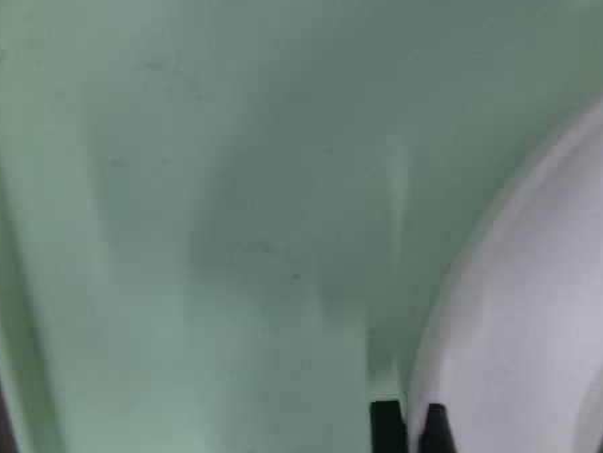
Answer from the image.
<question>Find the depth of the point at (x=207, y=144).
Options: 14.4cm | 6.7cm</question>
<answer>14.4cm</answer>
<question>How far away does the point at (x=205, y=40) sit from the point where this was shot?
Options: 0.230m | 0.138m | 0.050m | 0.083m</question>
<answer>0.138m</answer>
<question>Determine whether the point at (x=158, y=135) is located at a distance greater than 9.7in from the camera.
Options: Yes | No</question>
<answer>No</answer>
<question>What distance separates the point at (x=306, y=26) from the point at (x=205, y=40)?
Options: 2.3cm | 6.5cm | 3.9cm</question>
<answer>2.3cm</answer>
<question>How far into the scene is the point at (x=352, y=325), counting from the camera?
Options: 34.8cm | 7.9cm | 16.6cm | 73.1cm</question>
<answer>16.6cm</answer>
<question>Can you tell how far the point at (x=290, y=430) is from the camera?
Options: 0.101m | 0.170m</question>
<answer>0.170m</answer>
